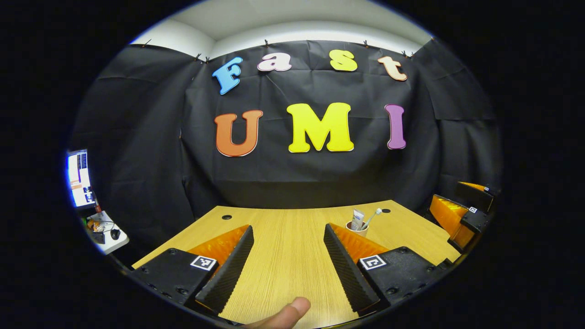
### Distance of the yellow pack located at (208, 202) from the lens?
yellow pack not visible

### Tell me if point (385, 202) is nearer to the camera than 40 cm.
no

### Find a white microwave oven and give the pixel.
no white microwave oven in this image

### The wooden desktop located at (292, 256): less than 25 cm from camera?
no

